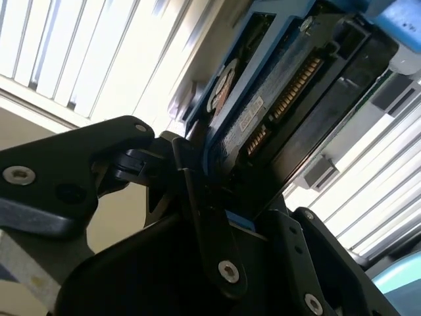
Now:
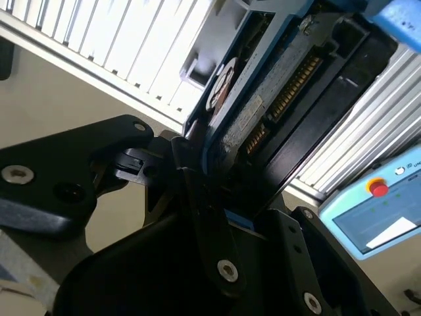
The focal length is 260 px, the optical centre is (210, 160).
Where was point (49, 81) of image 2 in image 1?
hidden
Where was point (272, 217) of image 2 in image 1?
on the gripper
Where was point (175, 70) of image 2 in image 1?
[161, 103]
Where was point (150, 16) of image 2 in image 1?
[120, 22]
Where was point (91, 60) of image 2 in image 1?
[34, 90]
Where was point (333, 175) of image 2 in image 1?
[380, 237]
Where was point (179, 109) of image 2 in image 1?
hidden
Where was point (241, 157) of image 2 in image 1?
moved
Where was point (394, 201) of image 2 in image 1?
out of view
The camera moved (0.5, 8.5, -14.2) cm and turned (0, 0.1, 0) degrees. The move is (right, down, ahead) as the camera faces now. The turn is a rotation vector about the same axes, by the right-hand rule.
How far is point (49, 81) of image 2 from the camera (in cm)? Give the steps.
In image 1: hidden, so can't triangulate
Depth ≈ 119.6 cm
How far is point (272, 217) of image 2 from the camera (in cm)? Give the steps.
In image 1: it moves with the camera, so can't triangulate
Depth ≈ 10.0 cm
